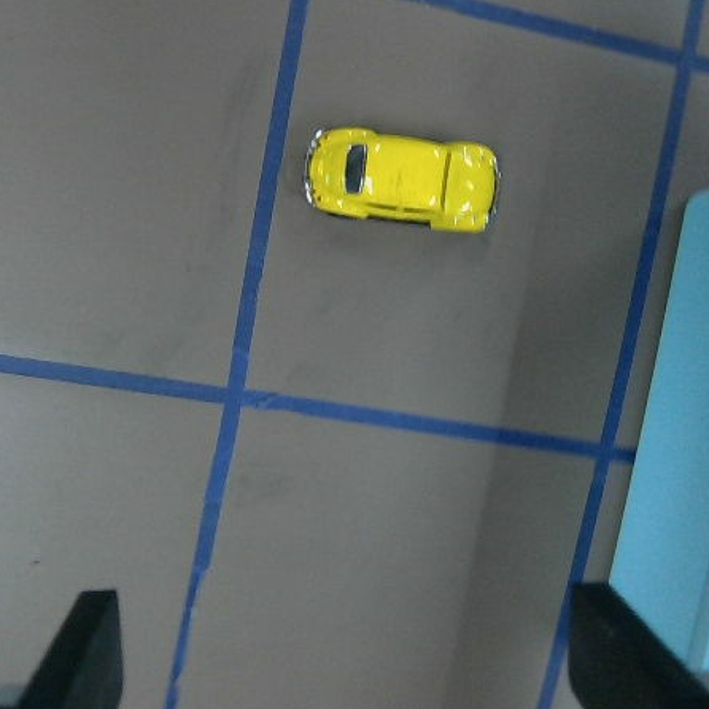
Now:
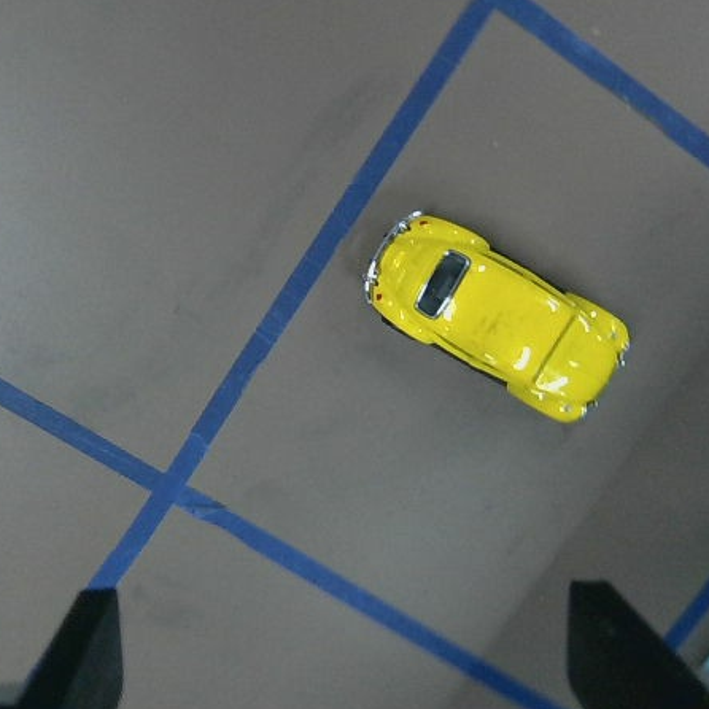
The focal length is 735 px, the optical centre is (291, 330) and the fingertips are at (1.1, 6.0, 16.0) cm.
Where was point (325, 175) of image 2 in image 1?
[249, 135]
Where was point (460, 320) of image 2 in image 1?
[377, 188]
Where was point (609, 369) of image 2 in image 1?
[492, 181]
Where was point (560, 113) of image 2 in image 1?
[384, 28]
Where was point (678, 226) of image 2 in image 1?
[495, 68]
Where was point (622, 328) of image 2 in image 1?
[487, 149]
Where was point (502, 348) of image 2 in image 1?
[412, 194]
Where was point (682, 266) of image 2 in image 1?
[510, 93]
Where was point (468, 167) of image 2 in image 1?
[340, 88]
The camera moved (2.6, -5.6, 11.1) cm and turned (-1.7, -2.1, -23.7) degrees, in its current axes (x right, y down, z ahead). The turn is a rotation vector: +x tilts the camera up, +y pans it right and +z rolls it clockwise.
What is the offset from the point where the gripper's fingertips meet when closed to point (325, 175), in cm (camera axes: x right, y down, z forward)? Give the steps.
Same point in image 1: (249, 135)
Lens distortion: small
Corrected for the turn = (249, 135) rotated by (1.7, 2.1, 23.7) degrees = (362, 117)
Shift in y = 117 − 175 = -58 px
Pixels from centre = 117 − 330 = -213 px
Depth = (focal length × move down − pixels from centre × move ahead) / shift = (735 × (-5.6) − (-213) × 11.1) / (-58) = (-4116 − (-2364.3)) / (-58) = -1751.7 / (-58) = 30.2 cm
Right of the camera = (x − centre x) × depth / focal length = (325 − 291) × 30.2 / 735 = 1.4 cm
Down from the camera = (y − centre y) × depth / focal length = (175 − 330) × 30.2 / 735 = -6.4 cm
From the fingertips = (right, down, depth) − fingertips = (1.4, -6.4, 30.2) − (1.1, 6.0, 16.0) = (0.3, -12.4, 14.2) cm
Between the fingers? no
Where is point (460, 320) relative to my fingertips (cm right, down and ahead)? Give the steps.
Same point in image 1: (377, 188)
Lens distortion: small
Corrected for the turn = (377, 188) rotated by (1.7, 2.1, 23.7) degrees = (459, 218)
Shift in y = 218 − 320 = -102 px
Pixels from centre = 218 − 330 = -112 px
Depth = (focal length × move down − pixels from centre × move ahead) / shift = (735 × (-5.6) − (-112) × 11.1) / (-102) = (-4116 − (-1243.2)) / (-102) = -2872.8 / (-102) = 28.2 cm
Right of the camera = (x − centre x) × depth / focal length = (460 − 291) × 28.2 / 735 = 6.5 cm
Down from the camera = (y − centre y) × depth / focal length = (320 − 330) × 28.2 / 735 = -0.4 cm
From the fingertips = (right, down, depth) − fingertips = (6.5, -0.4, 28.2) − (1.1, 6.0, 16.0) = (5.4, -6.4, 12.2) cm
Between the fingers? no
